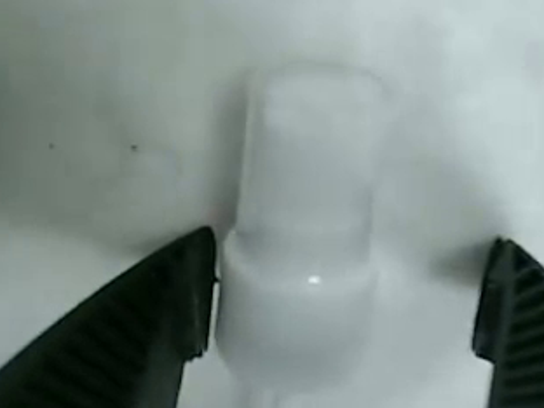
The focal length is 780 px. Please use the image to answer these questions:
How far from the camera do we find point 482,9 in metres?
0.10

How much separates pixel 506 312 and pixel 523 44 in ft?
0.12

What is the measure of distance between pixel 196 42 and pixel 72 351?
0.140 feet

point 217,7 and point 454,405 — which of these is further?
point 454,405

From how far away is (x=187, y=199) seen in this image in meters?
0.12

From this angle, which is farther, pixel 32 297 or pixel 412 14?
pixel 32 297

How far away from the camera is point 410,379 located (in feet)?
0.43

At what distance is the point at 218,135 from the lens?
0.11 meters

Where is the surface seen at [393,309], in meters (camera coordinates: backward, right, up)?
(-0.125, 0.019, -0.017)

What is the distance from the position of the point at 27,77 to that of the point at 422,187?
58 millimetres

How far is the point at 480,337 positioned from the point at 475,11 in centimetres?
4.7

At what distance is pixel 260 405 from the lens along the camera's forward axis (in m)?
0.14

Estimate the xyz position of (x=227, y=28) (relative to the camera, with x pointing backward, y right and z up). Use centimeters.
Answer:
(-10.3, -0.6, 2.3)

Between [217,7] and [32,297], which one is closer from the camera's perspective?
[217,7]

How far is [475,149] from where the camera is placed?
0.360ft

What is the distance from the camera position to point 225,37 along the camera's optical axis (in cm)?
10.4

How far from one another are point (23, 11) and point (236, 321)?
0.168 ft

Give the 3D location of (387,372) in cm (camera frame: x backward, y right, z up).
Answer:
(-13.2, 1.9, -2.8)

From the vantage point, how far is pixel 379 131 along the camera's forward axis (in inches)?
4.20

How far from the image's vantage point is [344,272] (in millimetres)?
108

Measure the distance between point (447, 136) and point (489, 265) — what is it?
0.02 m
